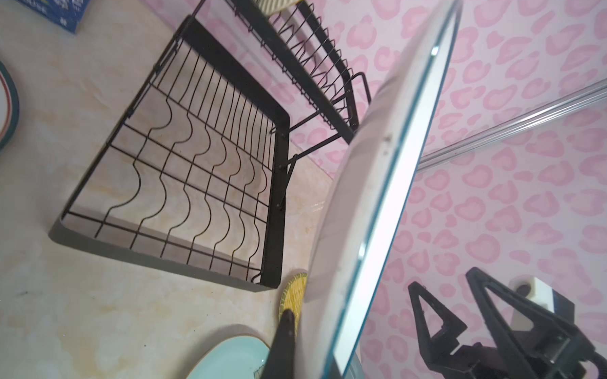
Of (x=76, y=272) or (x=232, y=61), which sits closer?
(x=76, y=272)

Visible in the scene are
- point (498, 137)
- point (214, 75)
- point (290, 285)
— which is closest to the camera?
point (290, 285)

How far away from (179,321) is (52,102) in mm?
302

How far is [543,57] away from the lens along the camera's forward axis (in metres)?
0.543

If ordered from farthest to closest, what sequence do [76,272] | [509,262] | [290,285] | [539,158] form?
1. [539,158]
2. [509,262]
3. [290,285]
4. [76,272]

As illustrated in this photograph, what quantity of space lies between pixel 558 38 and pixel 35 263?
0.951m

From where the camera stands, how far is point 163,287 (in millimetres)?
299

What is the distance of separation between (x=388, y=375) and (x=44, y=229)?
2.506 ft

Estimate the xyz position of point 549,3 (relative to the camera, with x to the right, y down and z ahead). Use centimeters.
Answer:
(48.9, -34.6, 46.9)

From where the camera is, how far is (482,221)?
2.092 ft

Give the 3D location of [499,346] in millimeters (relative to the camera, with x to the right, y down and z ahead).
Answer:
(158, 119, 185)

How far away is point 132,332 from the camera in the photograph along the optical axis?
0.258 meters

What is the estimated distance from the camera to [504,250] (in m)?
0.584

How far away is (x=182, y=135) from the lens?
0.395m

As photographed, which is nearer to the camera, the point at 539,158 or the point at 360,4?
the point at 360,4

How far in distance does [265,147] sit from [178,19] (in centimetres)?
30.0

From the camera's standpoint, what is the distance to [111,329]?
0.804ft

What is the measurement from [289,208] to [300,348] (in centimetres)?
51.1

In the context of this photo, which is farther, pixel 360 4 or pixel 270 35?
pixel 360 4

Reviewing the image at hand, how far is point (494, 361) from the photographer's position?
0.739 ft

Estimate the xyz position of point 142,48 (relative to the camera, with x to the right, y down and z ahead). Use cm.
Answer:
(-27.9, -22.8, 39.1)

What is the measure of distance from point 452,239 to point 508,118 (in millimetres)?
363

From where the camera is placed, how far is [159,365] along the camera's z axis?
0.879 ft
